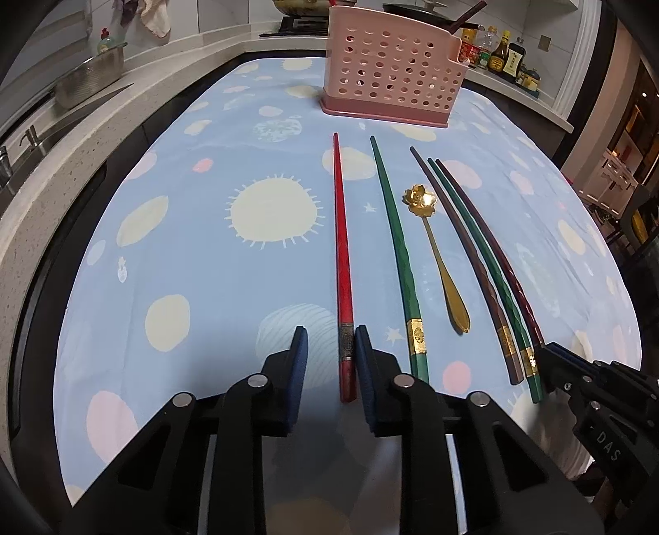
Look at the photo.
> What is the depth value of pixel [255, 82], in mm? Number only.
337
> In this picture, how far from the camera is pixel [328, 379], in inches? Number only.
4.5
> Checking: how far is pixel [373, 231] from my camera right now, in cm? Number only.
16.9
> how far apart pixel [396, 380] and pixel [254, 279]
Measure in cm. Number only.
9.6
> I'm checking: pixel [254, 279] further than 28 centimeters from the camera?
no
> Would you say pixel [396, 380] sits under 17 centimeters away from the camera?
yes
